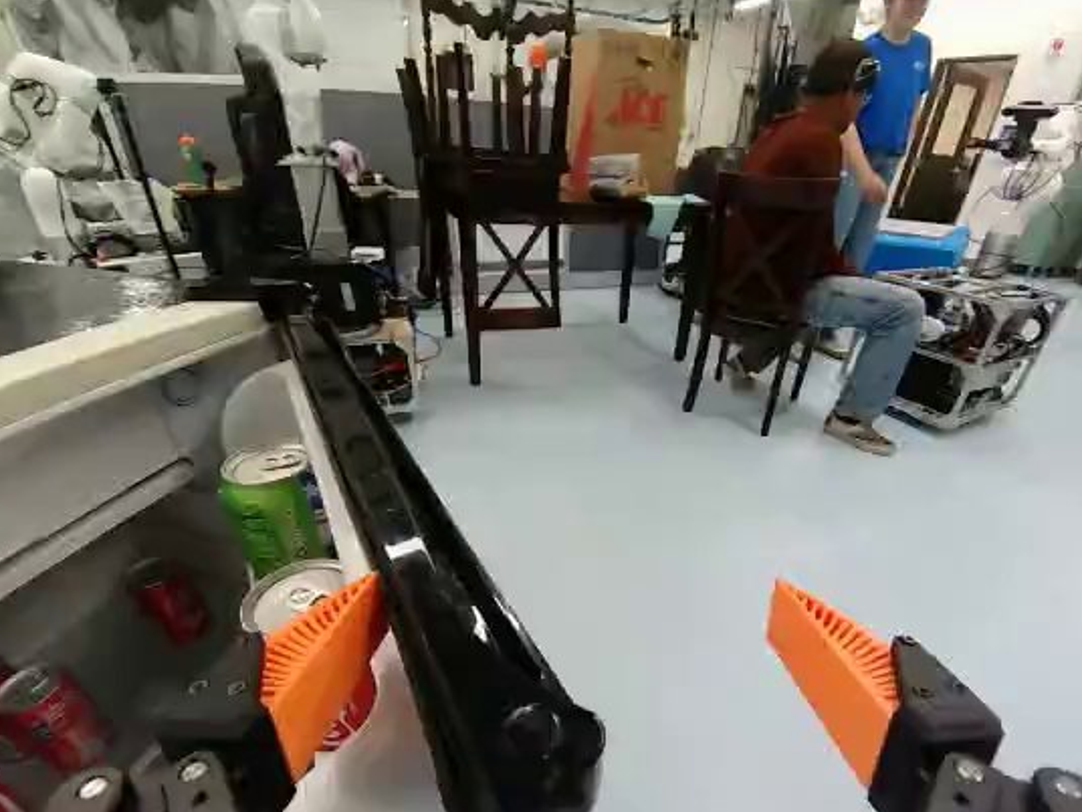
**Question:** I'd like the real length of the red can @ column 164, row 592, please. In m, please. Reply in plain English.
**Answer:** The longest side of the red can @ column 164, row 592 is approximately 0.106 m.

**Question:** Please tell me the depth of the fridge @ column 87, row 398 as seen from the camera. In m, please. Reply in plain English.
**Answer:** The estimated depth of the fridge @ column 87, row 398 from the camera is 0.303 m.

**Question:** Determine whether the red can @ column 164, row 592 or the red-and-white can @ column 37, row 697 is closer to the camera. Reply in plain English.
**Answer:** Out of the red can @ column 164, row 592 and the red-and-white can @ column 37, row 697, closest to the camera is the red-and-white can.

